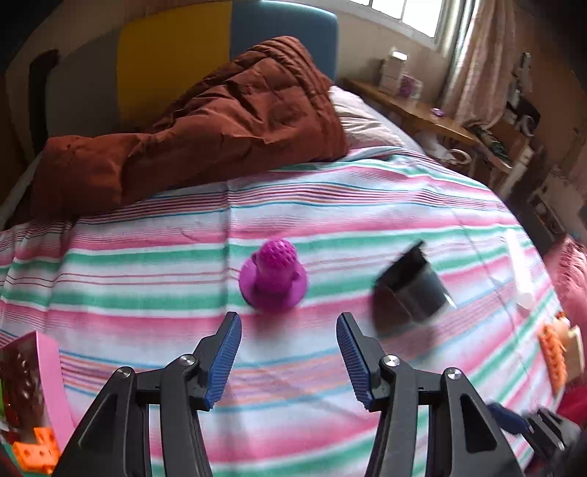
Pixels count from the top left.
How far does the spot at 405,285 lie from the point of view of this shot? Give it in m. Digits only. 0.155
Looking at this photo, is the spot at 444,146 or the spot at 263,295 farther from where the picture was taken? spot at 444,146
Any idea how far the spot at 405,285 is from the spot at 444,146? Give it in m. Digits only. 0.974
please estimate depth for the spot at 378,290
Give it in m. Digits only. 0.190
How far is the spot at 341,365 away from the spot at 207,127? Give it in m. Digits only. 0.262
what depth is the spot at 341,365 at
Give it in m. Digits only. 0.149
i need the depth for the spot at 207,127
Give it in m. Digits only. 0.206
